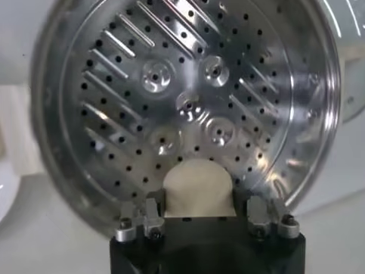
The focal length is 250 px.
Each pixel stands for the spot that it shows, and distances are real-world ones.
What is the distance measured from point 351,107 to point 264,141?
0.330 m

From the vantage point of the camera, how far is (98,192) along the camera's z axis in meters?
0.286

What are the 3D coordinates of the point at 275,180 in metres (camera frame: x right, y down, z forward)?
(0.116, 0.054, 0.303)

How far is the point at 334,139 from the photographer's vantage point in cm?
26.4

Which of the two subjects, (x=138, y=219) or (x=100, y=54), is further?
(x=100, y=54)

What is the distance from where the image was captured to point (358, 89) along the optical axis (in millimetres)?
511

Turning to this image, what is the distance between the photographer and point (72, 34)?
0.249 meters

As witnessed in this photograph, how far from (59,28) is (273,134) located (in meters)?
0.259

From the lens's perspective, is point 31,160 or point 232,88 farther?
point 232,88

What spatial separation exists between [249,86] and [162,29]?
12.2 cm

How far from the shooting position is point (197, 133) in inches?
11.94

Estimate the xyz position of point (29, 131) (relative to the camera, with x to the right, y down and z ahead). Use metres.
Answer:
(-0.134, -0.005, 0.224)

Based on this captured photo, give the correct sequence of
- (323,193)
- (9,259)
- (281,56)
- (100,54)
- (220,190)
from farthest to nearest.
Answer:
(323,193) → (9,259) → (281,56) → (100,54) → (220,190)

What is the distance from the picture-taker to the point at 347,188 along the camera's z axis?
545 mm

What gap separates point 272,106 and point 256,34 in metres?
0.091

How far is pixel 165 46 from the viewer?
0.282m

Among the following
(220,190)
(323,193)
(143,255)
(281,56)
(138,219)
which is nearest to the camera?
(143,255)

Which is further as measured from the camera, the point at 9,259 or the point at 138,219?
the point at 9,259

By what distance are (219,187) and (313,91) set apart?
0.546 feet

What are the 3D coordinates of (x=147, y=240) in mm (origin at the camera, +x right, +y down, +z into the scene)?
(-20, 59, 143)

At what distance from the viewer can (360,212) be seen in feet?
1.856

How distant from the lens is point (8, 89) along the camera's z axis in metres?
0.218

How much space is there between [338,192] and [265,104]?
0.372 metres
